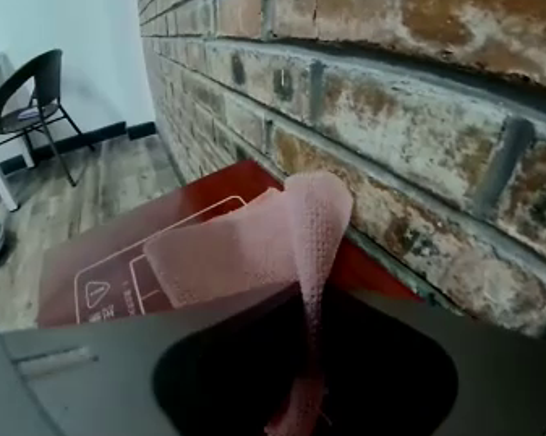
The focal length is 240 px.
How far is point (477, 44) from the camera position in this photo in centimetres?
5.4

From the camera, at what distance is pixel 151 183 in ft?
3.811

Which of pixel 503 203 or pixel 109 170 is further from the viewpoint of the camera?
pixel 109 170

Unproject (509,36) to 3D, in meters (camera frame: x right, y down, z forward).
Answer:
(0.079, -0.058, 0.043)

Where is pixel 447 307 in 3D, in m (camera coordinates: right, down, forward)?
(0.100, 0.058, 0.123)

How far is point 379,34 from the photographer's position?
8.6 cm

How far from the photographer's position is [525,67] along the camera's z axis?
4.5 centimetres

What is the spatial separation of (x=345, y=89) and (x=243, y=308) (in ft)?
0.394

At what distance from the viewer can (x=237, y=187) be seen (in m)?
0.192

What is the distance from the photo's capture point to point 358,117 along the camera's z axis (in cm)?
12.2

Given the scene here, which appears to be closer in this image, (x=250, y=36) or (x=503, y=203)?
(x=503, y=203)

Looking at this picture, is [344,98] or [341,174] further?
[341,174]

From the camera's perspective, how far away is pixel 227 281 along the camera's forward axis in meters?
0.135

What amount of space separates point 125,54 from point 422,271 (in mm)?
1815

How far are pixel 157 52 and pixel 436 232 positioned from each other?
3.043ft

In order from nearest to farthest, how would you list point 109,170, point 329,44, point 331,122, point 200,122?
point 329,44 < point 331,122 < point 200,122 < point 109,170

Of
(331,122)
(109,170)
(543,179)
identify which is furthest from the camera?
(109,170)

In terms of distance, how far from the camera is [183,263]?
5.59 inches

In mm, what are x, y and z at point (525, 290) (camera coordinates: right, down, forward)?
(112, 41, 78)

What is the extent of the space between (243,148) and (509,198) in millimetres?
270

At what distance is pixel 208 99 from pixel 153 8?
1.958ft

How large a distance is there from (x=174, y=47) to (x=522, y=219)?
629mm

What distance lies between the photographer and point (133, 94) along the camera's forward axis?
55.33 inches
